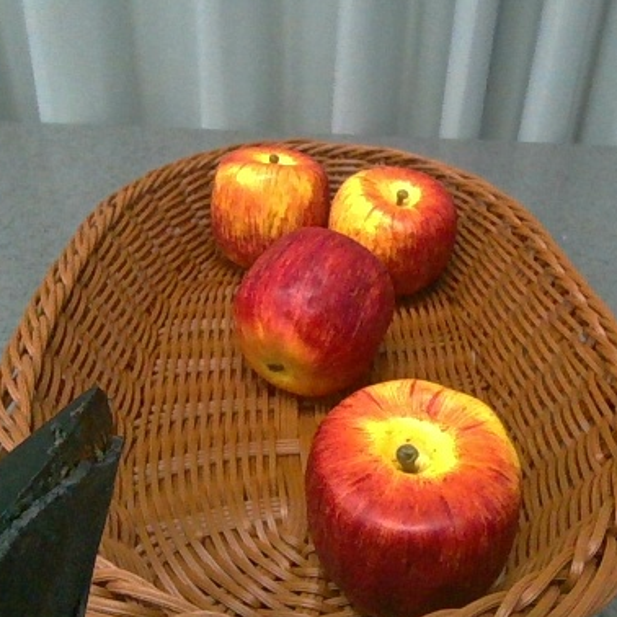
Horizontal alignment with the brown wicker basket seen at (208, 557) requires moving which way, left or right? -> Left
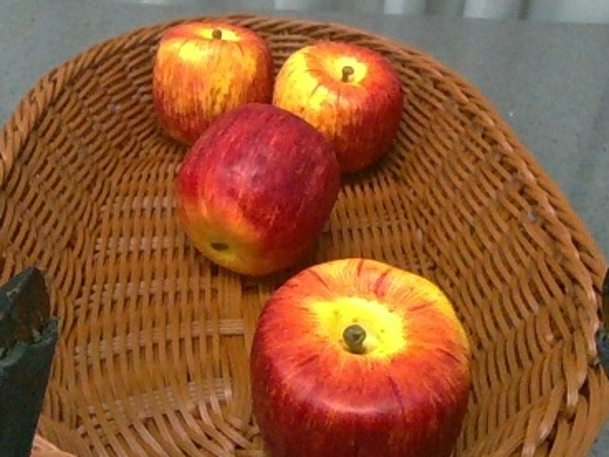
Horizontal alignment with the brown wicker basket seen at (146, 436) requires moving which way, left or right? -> Left
